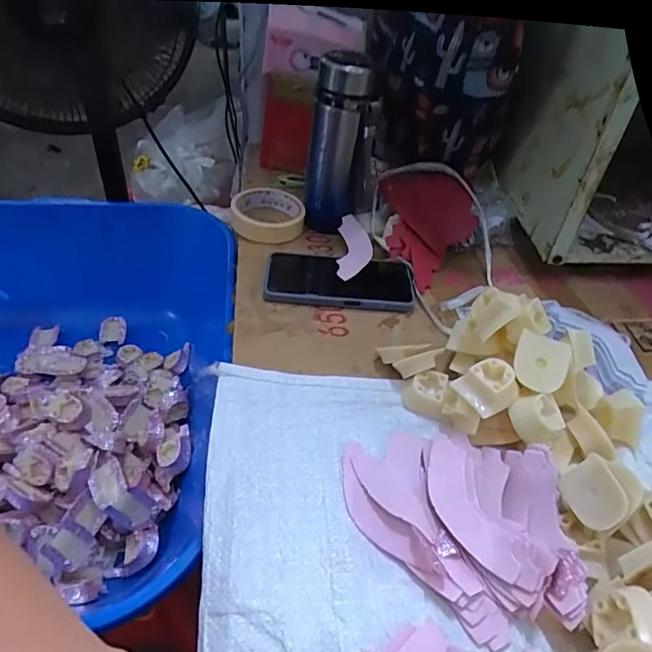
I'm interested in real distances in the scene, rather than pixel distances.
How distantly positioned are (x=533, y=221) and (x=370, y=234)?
0.197 metres

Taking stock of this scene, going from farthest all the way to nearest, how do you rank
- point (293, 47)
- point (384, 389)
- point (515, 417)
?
point (293, 47)
point (384, 389)
point (515, 417)

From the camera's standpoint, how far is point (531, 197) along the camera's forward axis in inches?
23.78

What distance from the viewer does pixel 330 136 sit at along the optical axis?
0.568 m

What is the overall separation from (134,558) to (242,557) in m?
0.241

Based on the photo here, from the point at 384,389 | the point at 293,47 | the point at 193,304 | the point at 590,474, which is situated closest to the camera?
the point at 590,474

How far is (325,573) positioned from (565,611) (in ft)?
0.495

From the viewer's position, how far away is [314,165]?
602 millimetres

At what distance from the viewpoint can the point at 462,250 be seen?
2.050 feet

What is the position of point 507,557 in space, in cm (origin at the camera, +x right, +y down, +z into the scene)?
(12.2, 15.5, 33.6)

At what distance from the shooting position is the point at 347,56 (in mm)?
543

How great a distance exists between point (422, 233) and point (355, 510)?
14.21 inches

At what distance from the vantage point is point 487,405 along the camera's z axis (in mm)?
391

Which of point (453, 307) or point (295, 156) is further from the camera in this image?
point (295, 156)

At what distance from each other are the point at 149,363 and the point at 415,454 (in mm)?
477

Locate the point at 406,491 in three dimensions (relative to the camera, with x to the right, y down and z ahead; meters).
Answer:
(0.060, 0.124, 0.374)

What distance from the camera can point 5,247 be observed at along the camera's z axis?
0.872 m

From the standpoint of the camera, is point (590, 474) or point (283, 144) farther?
point (283, 144)

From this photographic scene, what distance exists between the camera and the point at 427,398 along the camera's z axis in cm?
43.8

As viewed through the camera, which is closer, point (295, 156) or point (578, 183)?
point (578, 183)

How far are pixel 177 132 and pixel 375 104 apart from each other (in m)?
1.079

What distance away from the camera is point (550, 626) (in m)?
0.329

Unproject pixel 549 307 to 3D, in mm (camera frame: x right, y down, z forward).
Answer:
(240, -20, 537)
